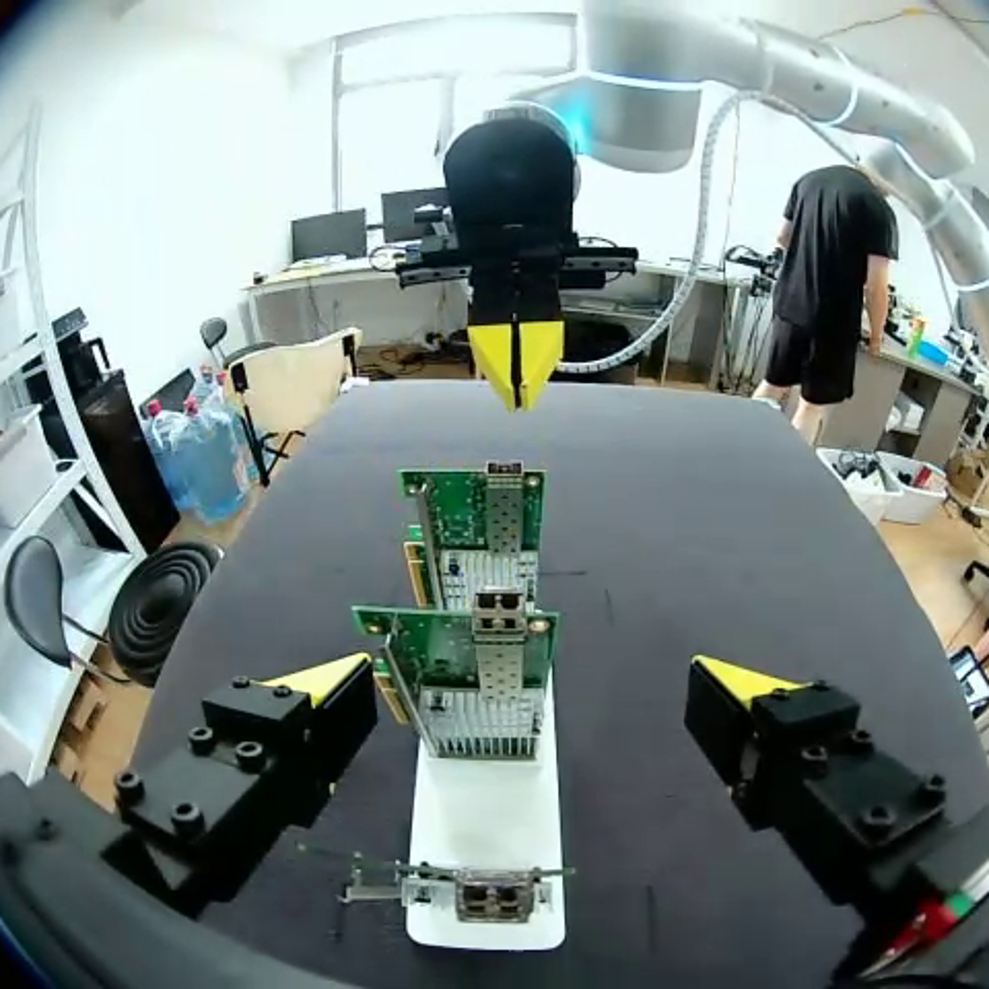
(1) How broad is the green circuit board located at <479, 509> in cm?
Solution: Just about 5.3 cm.
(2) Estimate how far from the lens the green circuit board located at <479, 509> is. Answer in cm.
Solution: 19.8 cm from the camera.
